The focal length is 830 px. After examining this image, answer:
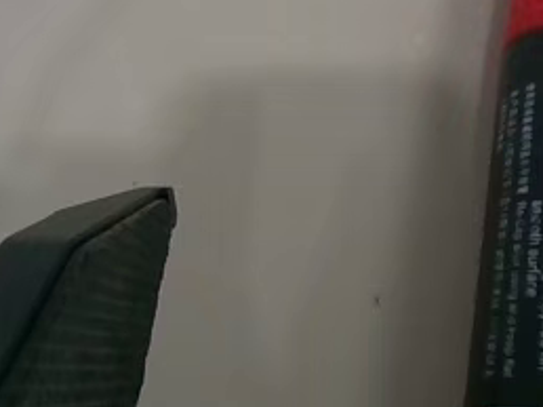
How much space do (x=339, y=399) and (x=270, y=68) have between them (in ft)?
0.185

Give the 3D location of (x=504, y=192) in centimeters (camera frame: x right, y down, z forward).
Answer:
(2.9, -0.1, 10.2)

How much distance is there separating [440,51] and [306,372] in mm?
56

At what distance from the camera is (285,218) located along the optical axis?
125 mm

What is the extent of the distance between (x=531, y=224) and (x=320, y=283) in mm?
33

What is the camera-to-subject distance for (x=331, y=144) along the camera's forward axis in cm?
12.9

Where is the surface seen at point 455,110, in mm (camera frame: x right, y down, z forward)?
(29, -14, 127)

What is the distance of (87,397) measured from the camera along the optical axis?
78 mm

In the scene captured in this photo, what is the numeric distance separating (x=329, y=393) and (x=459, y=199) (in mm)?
34

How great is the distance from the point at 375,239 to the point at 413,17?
0.133 feet

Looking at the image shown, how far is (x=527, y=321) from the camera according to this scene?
9.2 cm

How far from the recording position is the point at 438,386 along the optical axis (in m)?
0.108

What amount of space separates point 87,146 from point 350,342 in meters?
0.055

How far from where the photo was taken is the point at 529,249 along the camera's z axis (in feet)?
0.315

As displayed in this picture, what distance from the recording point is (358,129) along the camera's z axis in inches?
5.07

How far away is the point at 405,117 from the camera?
12.8cm

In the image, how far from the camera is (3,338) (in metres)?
0.068

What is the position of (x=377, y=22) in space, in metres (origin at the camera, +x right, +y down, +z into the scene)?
(0.018, -0.030, 0.137)
